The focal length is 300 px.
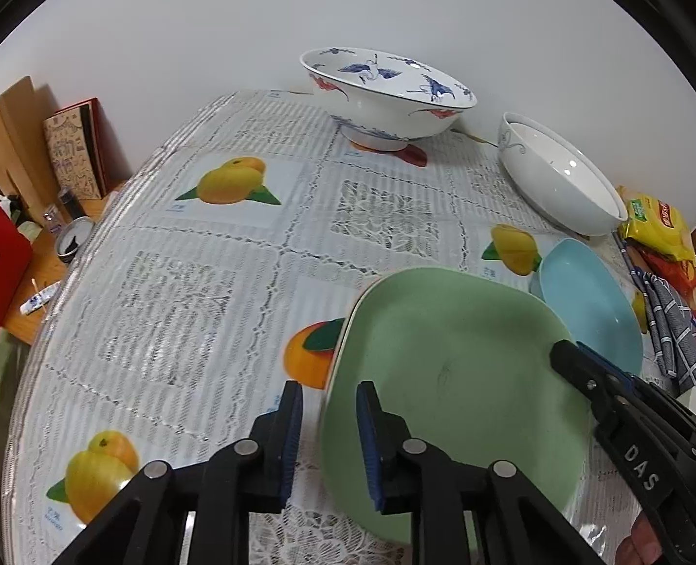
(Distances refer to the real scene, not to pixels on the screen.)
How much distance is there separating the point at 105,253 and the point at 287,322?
0.509 ft

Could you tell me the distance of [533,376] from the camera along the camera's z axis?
0.139 metres

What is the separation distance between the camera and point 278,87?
350 millimetres

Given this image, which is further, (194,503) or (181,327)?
(181,327)

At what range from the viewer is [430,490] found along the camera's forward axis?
0.057 meters

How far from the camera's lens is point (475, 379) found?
0.463ft

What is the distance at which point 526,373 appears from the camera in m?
0.141

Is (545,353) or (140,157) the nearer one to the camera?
(545,353)

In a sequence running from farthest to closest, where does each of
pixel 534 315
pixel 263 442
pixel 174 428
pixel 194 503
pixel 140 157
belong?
pixel 140 157 > pixel 534 315 > pixel 174 428 > pixel 263 442 > pixel 194 503

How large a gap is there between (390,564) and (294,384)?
0.111 m

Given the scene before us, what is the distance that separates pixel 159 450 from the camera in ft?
0.373

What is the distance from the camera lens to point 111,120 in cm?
36.6

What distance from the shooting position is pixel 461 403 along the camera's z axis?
0.442ft

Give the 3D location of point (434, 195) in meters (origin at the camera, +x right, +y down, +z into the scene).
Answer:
(0.078, -0.080, 0.257)

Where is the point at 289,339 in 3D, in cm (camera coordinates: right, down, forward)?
(-3.2, 3.1, 16.1)

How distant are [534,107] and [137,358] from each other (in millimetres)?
520

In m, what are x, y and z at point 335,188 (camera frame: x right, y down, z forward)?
(-0.009, -0.077, 0.237)

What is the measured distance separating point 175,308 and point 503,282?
233 millimetres

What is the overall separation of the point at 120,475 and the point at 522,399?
0.734 ft

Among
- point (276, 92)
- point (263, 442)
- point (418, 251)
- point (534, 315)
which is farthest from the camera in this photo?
point (276, 92)

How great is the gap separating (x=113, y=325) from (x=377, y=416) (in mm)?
167

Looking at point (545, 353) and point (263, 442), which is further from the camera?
point (545, 353)

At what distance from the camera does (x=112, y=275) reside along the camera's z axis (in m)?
0.162
